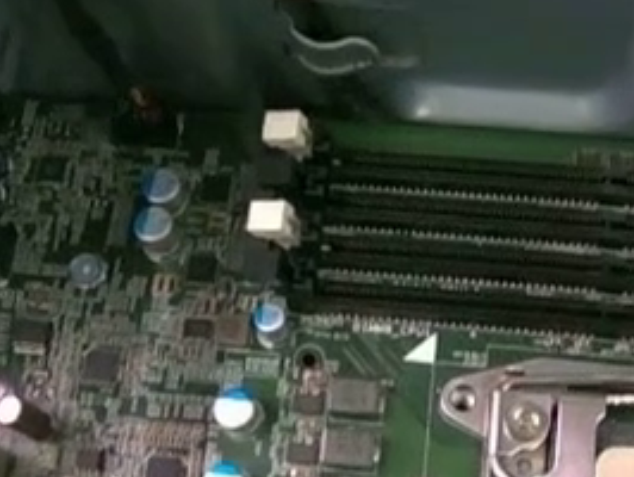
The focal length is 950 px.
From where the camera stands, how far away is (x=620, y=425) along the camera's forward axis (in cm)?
17.9

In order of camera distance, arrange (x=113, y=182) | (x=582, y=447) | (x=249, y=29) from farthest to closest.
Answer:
(x=113, y=182)
(x=249, y=29)
(x=582, y=447)

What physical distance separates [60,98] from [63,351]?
0.198ft

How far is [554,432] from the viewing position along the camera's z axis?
17.8cm

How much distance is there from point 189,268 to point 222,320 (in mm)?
14

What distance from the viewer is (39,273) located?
0.688ft

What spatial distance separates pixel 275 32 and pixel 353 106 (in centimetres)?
2.9

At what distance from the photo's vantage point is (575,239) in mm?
196

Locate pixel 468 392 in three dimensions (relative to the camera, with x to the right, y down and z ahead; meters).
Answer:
(0.031, 0.031, 0.189)

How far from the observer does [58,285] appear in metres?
0.208

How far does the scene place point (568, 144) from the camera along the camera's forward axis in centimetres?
20.9

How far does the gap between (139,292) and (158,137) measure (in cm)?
3.7

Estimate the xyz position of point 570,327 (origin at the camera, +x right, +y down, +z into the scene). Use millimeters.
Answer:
(52, 18, 190)

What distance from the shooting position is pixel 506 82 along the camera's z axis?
0.674 ft

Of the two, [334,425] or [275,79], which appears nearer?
[334,425]

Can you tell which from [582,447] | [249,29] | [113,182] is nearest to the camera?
[582,447]

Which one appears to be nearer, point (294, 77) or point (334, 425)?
point (334, 425)

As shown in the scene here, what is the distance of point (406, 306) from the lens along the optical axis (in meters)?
0.195

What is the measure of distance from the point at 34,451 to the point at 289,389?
53 millimetres

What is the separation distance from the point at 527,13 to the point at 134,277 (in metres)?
0.097

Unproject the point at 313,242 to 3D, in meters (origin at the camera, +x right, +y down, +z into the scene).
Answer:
(0.000, 0.001, 0.199)

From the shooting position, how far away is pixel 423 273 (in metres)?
0.200
